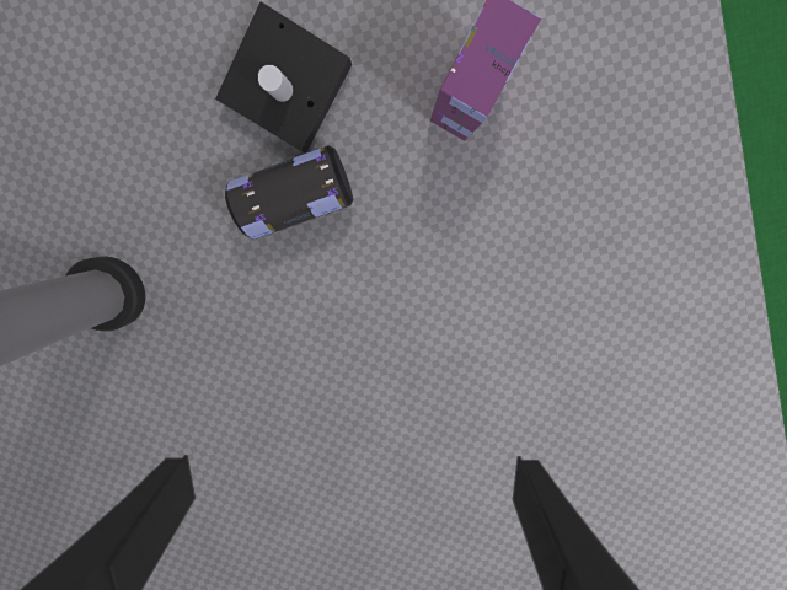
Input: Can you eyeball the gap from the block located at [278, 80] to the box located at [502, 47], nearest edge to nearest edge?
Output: ~10 cm
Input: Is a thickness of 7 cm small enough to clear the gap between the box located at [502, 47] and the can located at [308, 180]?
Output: Yes
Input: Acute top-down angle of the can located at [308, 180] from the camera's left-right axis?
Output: ~19 degrees
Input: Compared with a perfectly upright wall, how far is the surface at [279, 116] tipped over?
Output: ~90 degrees
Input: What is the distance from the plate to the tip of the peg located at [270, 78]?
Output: ~4 cm
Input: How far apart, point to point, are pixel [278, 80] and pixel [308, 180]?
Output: ~10 cm
